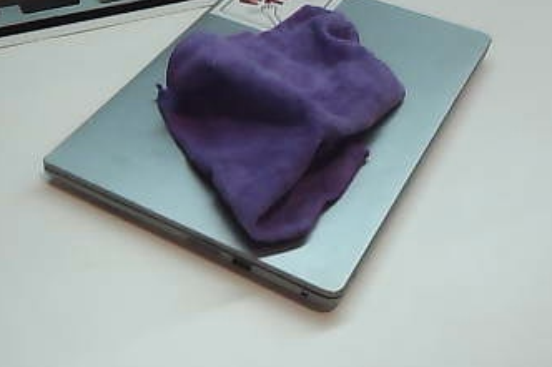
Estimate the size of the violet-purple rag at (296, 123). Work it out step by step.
Physical size: about 14.0 cm
Opposite edges: (227, 36), (347, 187)
Size in pixels = sqrt((347 - 227)^2 + (187 - 36)^2) = 193 px
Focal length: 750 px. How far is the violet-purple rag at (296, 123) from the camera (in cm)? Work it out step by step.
Depth = focal length * physical size / size in pixels = 750 * 14.0 / 193 = 54.4 cm
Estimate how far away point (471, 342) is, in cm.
45.2
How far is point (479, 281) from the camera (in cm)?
48.5
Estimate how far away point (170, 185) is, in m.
0.514
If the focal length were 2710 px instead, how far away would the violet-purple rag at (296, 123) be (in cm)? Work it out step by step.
Depth = focal length * physical size / size in pixels = 2710 * 14.0 / 193 = 196.6 cm
